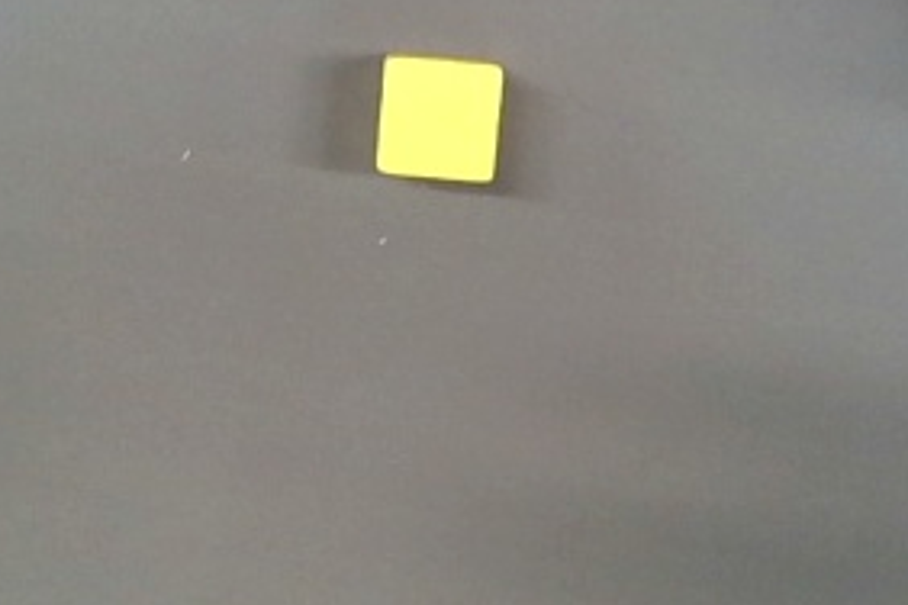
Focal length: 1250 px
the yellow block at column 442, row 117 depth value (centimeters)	53
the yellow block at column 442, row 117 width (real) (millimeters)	52
